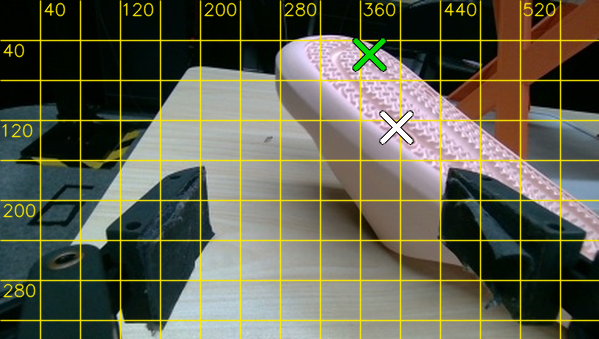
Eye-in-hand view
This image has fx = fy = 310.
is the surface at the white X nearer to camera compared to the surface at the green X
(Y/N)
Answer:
Y.
